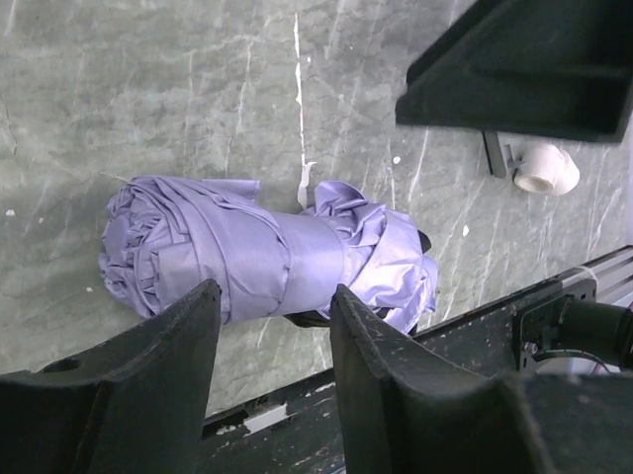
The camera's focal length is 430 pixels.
Q: i need the depth for the spot at pixel (x=569, y=67)
(Unit: m) Leave out the unit.
A: 0.153
Q: what is distance of the spot at pixel (x=91, y=153) to the camera
(Unit: m) Leave out the unit.
A: 0.179
Q: Depth of the spot at pixel (x=373, y=122) from the viewer? (Unit: m) Leave out the unit.
A: 0.289
Q: From the camera, how far is the spot at pixel (x=301, y=306)? (Unit: m) Leave out the unit.
A: 0.187
Q: Camera-to-spot at pixel (x=560, y=118) range? (Unit: m) Leave out the unit.
A: 0.161
Q: How far does the spot at pixel (x=161, y=252) lie from the point of view of this shot? (Unit: m) Leave out the unit.
A: 0.145
Q: Is the spot at pixel (x=9, y=86) less than 0.08 metres from the camera? Return a boolean.
A: false
Q: Not the pixel distance, the real one: how far is the spot at pixel (x=560, y=118) from the spot at pixel (x=301, y=306)? (Unit: m) Leave out the unit.
A: 0.124
